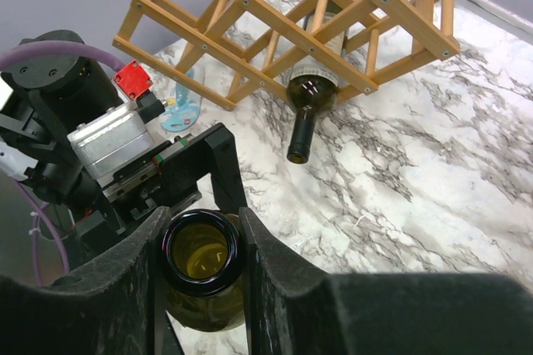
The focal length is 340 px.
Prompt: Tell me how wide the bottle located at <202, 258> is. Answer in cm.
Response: 2.7 centimetres

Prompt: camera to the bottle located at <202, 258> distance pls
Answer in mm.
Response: 123 millimetres

